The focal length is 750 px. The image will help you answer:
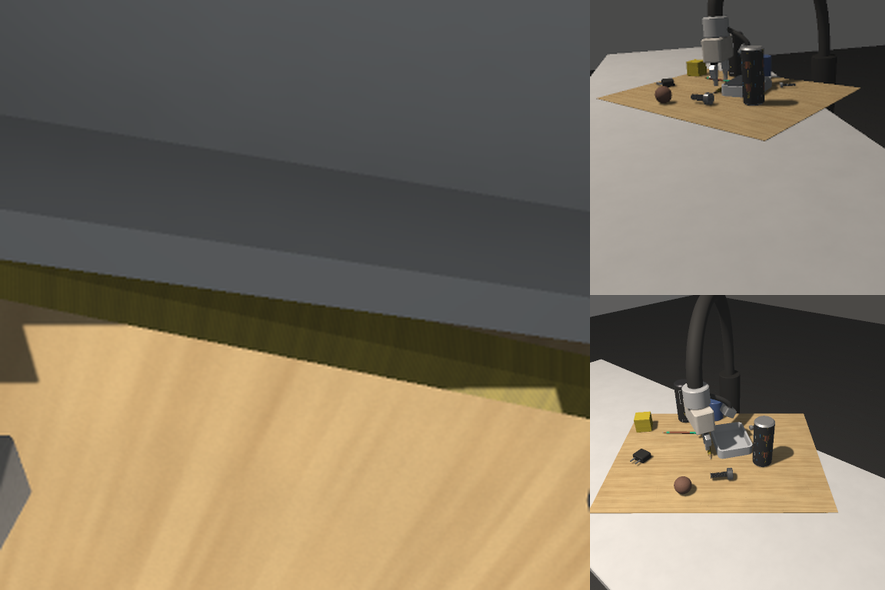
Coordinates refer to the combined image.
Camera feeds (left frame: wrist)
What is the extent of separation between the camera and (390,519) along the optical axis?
0.422 feet

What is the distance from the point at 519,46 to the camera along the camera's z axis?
85 millimetres

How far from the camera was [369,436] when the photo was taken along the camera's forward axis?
12.0 cm

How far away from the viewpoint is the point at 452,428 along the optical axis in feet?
0.386

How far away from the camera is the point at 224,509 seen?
13.0 centimetres

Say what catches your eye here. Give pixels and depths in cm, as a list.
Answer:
- pencil [328,339]: 10.0 cm
